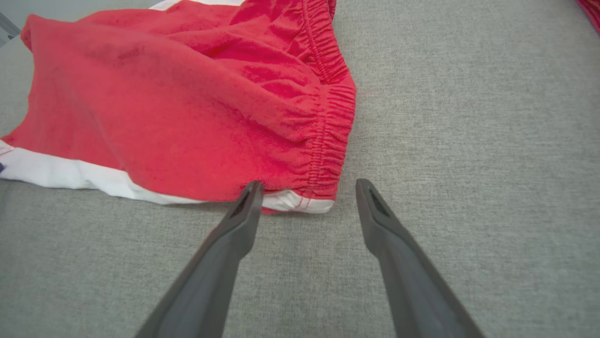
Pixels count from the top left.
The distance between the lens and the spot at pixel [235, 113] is 126 mm.
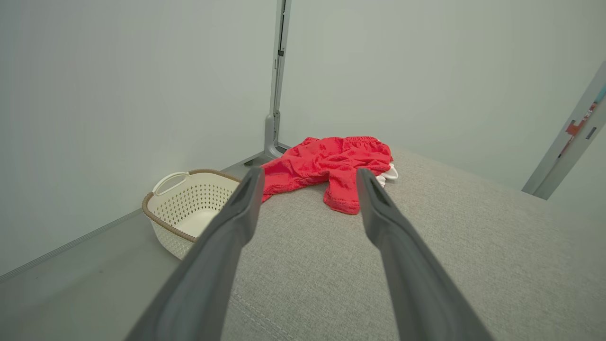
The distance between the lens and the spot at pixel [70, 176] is 460 mm.
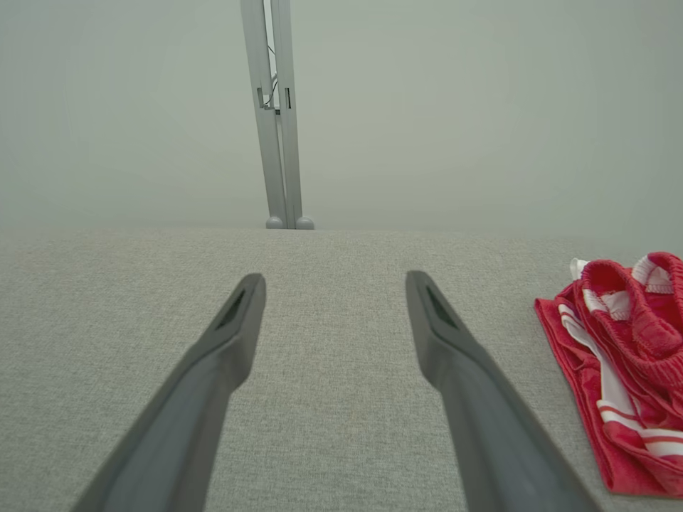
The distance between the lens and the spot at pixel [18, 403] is 236 mm.
